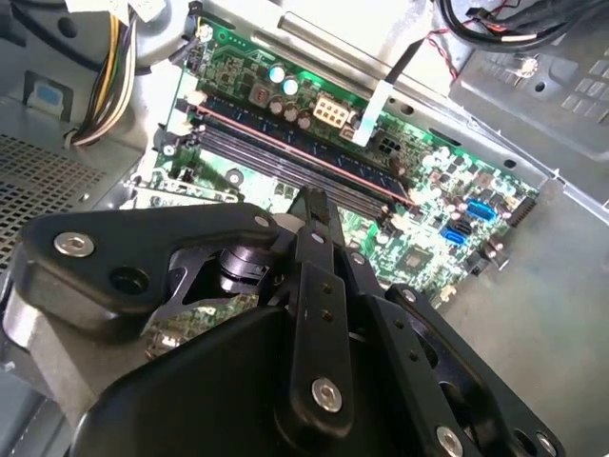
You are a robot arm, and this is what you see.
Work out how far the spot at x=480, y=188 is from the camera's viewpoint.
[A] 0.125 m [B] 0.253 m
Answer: B
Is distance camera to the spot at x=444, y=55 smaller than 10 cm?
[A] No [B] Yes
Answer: A
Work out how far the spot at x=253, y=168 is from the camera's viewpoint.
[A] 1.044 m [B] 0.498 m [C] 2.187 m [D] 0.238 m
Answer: D
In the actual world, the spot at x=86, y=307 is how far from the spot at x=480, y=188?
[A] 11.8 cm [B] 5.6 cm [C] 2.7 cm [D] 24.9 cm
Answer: D
